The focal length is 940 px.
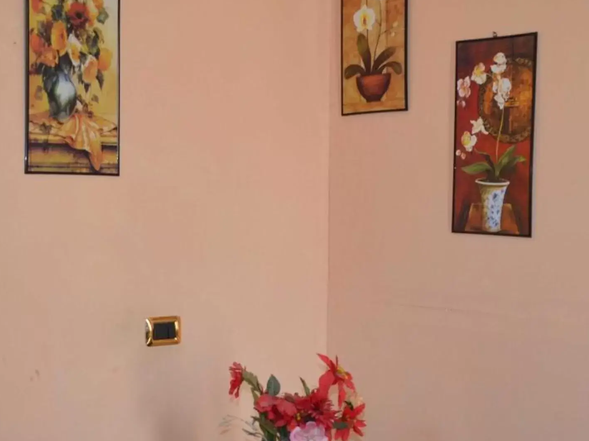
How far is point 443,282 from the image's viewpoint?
2840mm

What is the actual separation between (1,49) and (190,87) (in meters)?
0.59

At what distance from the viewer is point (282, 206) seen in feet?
9.99

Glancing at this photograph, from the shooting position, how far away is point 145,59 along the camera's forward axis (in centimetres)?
270

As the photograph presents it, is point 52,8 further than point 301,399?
Yes

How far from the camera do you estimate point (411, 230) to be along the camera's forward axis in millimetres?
2923

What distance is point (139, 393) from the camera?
2.69 meters

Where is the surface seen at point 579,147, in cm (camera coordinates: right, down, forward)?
(77, -20, 253)

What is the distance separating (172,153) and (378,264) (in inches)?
29.5

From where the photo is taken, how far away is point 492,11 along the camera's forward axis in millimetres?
2724

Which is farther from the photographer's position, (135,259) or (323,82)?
(323,82)

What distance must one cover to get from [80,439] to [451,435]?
1094mm

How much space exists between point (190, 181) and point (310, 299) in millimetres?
608

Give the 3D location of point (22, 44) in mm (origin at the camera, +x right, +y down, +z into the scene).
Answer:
(-696, -451, 2450)

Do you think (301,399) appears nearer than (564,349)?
Yes

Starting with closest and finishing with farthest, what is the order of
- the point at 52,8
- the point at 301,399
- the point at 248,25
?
the point at 301,399, the point at 52,8, the point at 248,25

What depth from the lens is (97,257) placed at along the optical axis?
8.52 ft

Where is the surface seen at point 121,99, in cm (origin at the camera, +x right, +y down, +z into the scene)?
(-48, -33, 264)

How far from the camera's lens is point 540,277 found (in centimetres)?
261

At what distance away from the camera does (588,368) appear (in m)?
2.50

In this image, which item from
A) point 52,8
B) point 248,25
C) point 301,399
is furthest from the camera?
point 248,25

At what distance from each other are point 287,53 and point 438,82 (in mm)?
515

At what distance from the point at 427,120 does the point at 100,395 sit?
1.27 m
